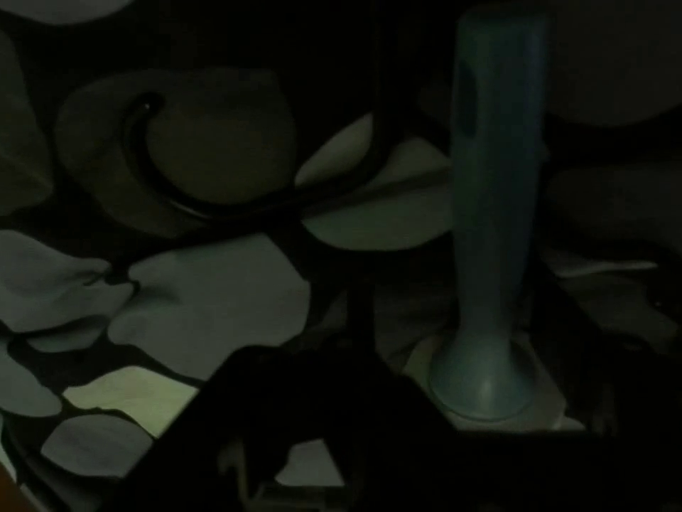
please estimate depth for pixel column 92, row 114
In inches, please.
It's about 6.9in away.
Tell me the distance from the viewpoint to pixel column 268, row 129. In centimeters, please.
The camera is 17.1cm from pixel column 268, row 129.
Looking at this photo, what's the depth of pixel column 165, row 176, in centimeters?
It's 18.7cm away.
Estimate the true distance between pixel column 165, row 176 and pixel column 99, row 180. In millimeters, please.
My estimate is 25mm.
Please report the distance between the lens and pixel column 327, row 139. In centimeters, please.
Depth: 17.1cm.
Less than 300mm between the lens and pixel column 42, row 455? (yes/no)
No
